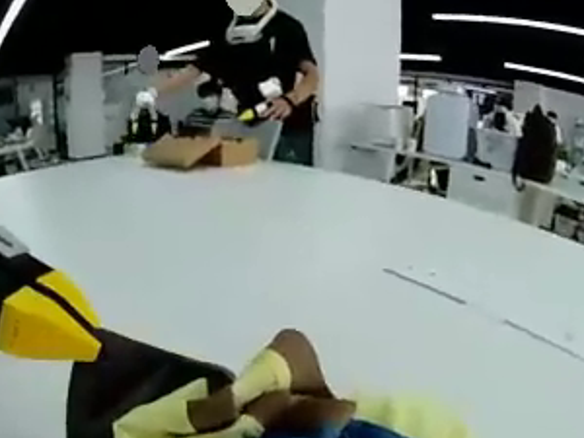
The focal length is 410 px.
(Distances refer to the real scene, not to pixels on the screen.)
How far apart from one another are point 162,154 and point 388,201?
779 millimetres

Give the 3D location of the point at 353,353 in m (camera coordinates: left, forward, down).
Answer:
(-0.055, 0.341, 0.114)

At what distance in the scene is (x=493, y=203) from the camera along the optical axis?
2.14 m

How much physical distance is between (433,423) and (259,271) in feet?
1.04

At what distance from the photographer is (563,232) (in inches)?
152.75

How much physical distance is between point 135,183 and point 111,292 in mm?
712

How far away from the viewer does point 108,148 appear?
567.4cm

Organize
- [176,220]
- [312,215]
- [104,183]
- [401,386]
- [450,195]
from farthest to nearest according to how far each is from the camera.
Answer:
[450,195] → [104,183] → [312,215] → [176,220] → [401,386]

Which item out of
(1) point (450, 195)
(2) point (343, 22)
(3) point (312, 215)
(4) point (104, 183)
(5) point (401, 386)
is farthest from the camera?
(2) point (343, 22)

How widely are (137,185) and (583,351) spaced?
3.393 feet

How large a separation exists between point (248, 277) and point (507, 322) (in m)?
0.31

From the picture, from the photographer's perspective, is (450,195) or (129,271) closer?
(129,271)

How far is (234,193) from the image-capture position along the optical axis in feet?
3.11

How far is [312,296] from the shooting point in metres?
0.45

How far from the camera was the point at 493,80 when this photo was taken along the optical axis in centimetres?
582.5

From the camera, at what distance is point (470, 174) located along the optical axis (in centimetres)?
221.3

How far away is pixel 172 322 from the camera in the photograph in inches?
14.54

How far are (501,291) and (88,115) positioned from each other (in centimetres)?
608.2

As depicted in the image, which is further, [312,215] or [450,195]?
[450,195]

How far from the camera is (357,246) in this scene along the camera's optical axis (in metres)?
0.63

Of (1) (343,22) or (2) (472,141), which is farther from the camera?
(1) (343,22)

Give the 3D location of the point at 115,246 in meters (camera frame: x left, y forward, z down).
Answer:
(0.260, 0.574, 0.034)

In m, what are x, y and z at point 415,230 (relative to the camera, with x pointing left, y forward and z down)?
(-0.228, 0.741, 0.015)
